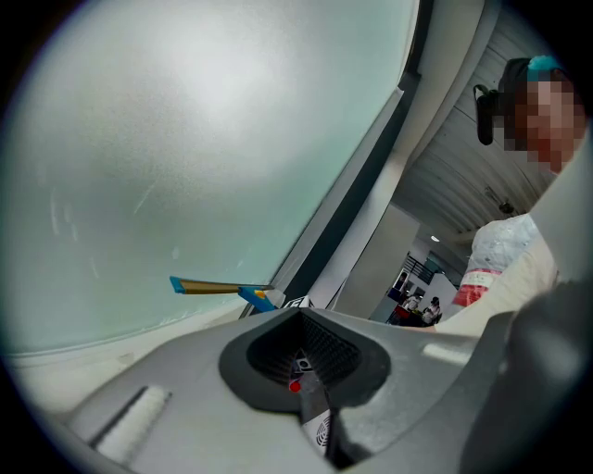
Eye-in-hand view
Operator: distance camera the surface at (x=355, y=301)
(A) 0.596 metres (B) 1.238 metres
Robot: B
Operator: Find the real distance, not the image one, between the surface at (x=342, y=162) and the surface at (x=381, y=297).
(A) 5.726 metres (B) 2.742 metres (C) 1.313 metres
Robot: C
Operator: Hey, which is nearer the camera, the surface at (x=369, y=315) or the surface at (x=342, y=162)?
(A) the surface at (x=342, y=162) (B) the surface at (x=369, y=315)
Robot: A
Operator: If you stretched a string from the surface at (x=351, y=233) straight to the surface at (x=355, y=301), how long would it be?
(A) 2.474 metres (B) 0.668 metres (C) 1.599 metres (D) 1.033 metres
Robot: B
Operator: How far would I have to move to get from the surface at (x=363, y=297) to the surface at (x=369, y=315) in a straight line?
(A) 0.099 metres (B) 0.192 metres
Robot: B
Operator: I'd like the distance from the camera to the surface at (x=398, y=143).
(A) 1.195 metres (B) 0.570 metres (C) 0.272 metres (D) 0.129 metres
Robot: A
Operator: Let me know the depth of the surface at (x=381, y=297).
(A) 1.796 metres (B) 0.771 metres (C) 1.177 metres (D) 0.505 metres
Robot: C
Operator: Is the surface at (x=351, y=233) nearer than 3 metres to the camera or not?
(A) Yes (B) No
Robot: A
